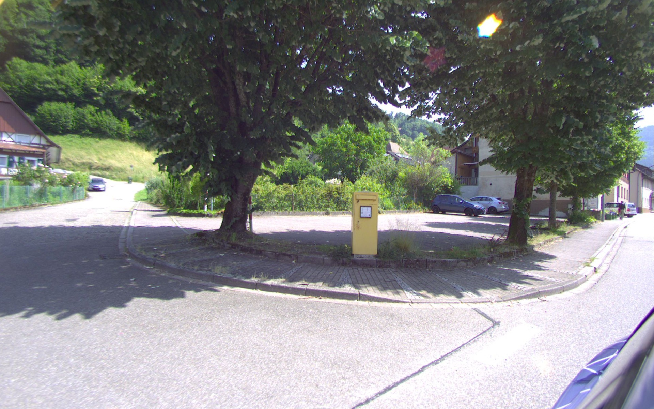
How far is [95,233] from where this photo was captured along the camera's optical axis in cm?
981

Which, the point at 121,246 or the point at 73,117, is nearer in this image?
the point at 121,246

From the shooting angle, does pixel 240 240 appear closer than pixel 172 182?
Yes

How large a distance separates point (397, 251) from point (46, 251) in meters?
7.35

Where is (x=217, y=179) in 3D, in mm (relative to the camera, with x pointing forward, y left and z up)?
(7796, 2422, 472)

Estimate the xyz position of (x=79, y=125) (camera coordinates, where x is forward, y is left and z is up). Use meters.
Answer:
(68.04, 49.01, 14.43)

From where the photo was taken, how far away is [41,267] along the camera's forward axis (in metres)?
5.95

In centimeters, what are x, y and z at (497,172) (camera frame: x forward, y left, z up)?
(3093, -1601, 245)

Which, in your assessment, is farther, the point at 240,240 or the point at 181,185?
the point at 181,185

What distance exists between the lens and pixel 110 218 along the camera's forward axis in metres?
13.6

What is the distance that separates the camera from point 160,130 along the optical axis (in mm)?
7514

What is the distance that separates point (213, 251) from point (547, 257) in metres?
8.08

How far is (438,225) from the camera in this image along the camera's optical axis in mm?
15493

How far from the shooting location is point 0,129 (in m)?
34.3

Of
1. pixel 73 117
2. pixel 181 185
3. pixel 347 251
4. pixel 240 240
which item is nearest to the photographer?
pixel 347 251

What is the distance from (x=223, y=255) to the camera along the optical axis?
22.6 ft

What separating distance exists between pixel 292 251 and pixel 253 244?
1050 millimetres

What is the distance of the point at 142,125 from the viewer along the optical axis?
7360 millimetres

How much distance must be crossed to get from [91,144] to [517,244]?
76792 mm

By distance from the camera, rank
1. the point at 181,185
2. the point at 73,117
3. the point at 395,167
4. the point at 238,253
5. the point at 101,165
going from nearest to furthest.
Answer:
the point at 238,253 → the point at 181,185 → the point at 395,167 → the point at 101,165 → the point at 73,117

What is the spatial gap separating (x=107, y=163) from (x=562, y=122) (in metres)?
67.4

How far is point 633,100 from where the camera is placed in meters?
9.22

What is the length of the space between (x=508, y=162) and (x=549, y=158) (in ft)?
2.92
